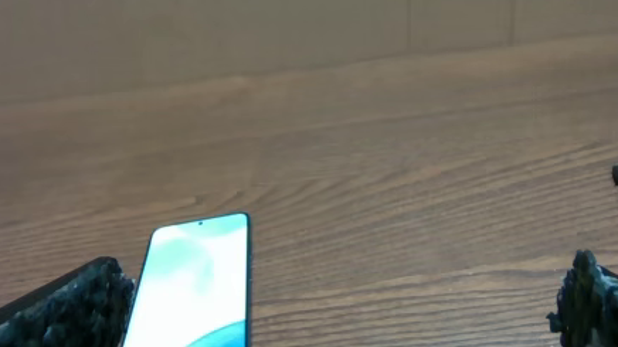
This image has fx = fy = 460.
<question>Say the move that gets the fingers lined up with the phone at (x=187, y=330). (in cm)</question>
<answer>The offset is 10cm left and 16cm down.</answer>
